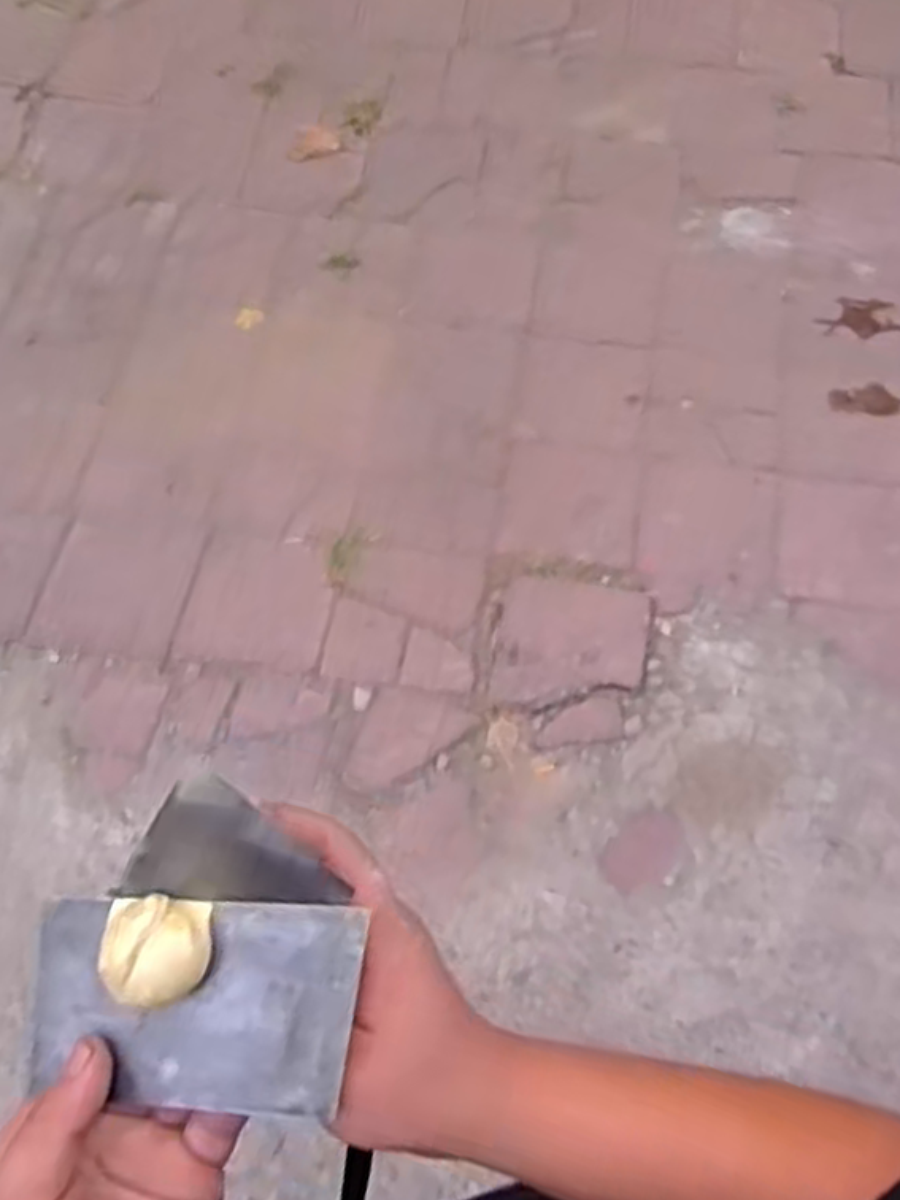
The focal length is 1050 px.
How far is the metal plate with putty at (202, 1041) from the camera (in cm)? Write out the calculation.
Opposite edges: (32, 1013), (354, 1013)
Physical span ≈ 12.0 cm
Span in pixels = 354 - 32 = 322 px
Depth = focal length · physical span / span in pixels = 1050 · 12.0 / 322 = 39.1 cm
